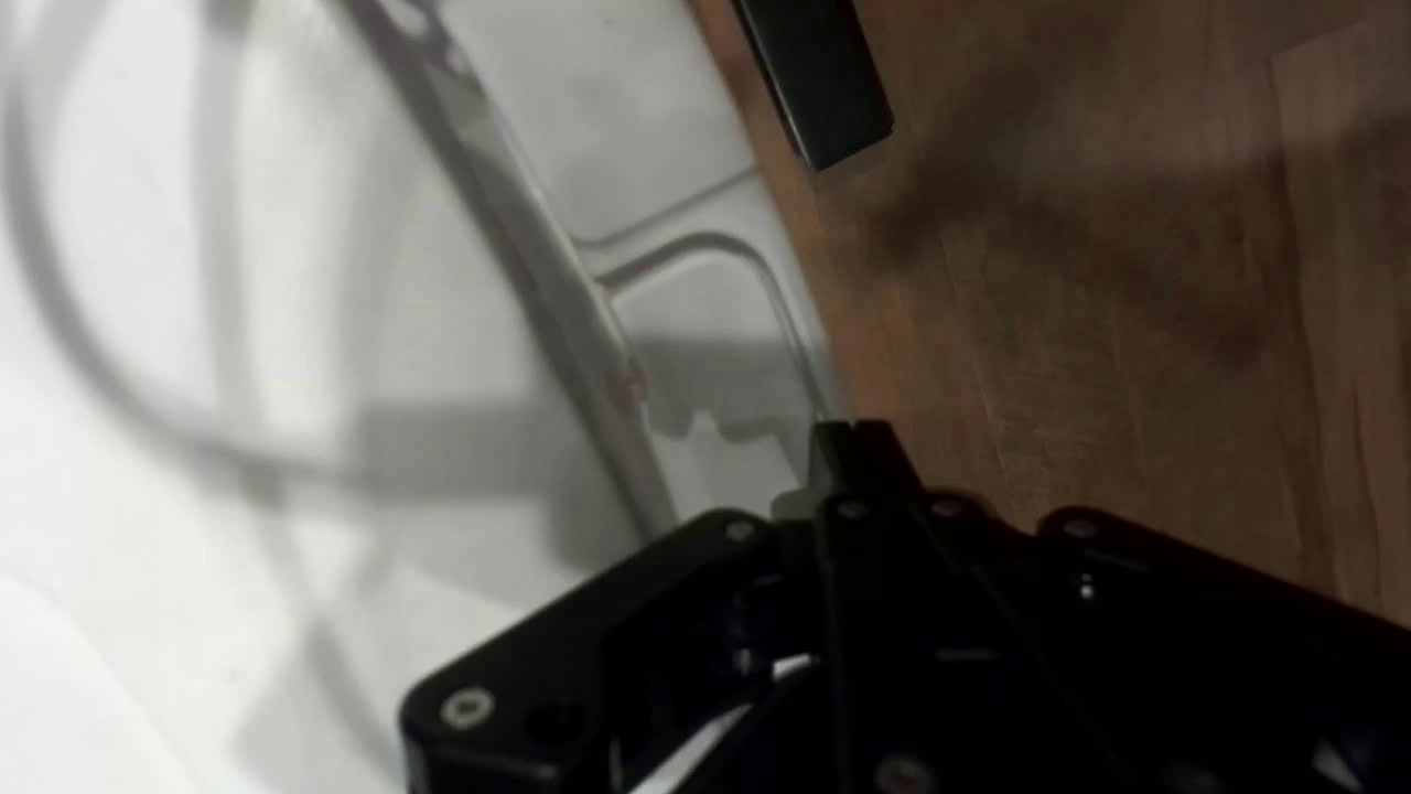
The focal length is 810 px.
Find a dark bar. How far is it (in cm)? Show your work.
Position in the image: (820, 88)
Edge pixels: (770, 95), (872, 53)
Size in the image = √((872 - 770)² + (95 - 53)²) = 110 px
Physical size ≈ 9.0 cm
Depth = focal length · physical size / size in the image = 810 · 9.0 / 110 = 66.3 cm
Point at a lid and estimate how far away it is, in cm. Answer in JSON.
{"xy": [144, 364], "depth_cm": 14.5}
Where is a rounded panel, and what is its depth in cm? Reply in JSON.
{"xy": [706, 298], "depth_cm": 16.4}
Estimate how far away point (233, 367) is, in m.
0.147
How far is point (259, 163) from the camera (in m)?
0.139
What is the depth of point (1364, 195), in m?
0.821
